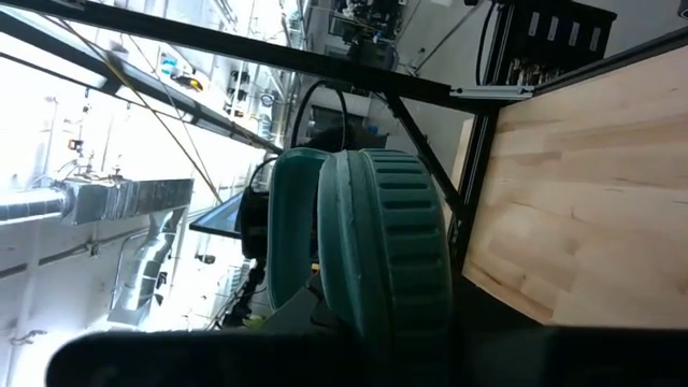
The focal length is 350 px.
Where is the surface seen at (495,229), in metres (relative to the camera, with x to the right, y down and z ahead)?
(0.263, 0.058, 0.618)

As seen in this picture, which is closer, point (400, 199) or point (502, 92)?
point (400, 199)

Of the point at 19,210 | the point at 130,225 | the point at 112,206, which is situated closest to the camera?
the point at 19,210

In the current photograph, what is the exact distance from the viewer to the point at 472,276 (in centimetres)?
66.3

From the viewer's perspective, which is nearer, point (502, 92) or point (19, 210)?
point (502, 92)

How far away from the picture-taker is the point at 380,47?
5.183 m

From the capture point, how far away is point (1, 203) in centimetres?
194.7

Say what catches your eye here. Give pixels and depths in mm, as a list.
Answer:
- slide [375,247]: 68 mm

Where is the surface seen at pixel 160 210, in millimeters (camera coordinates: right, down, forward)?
(-1931, 138, 3587)

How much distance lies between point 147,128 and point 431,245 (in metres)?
3.842

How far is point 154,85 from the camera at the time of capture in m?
2.270

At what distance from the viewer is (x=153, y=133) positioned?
3.399 meters

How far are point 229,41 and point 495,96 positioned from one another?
1.658 feet

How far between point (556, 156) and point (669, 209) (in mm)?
188

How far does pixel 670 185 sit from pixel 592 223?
0.092 m

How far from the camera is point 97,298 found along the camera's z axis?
11.029 ft

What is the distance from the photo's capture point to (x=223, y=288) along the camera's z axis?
15.631 ft

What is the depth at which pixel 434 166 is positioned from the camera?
27.14 inches
